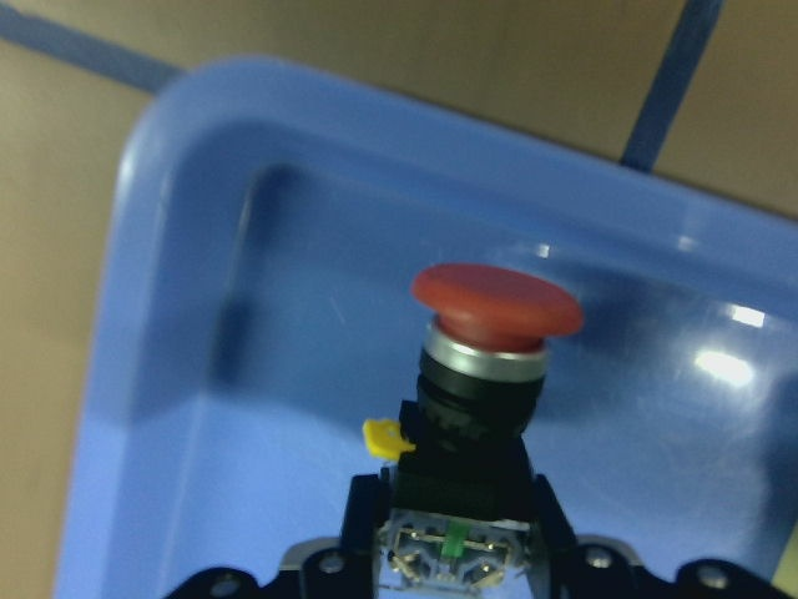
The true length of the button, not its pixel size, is 39 mm.
